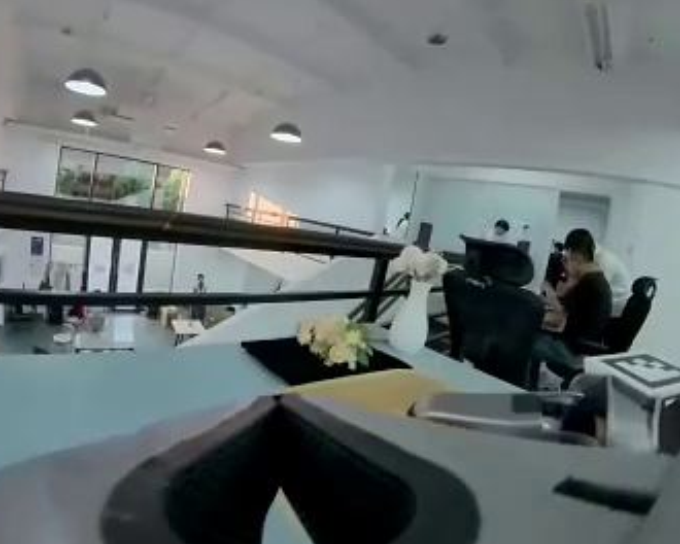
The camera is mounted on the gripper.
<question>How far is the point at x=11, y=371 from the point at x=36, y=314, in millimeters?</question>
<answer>Approximately 6803 millimeters</answer>
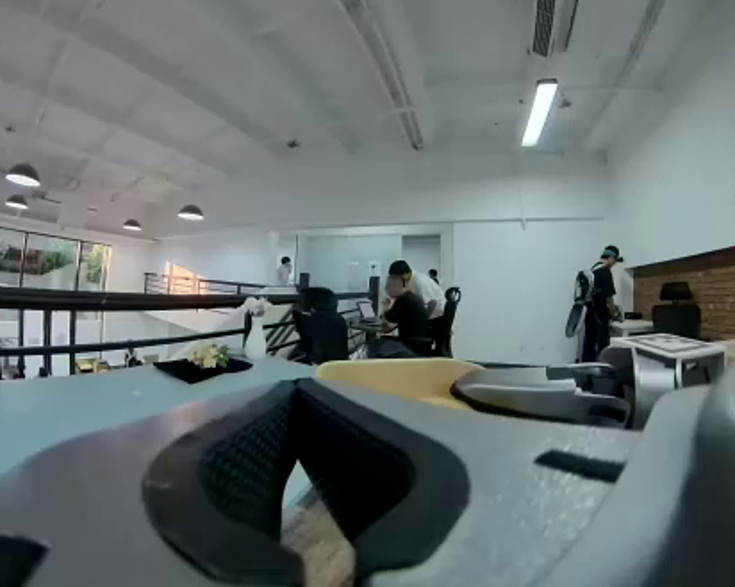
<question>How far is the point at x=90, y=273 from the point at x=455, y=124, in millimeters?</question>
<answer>Approximately 8588 millimeters</answer>
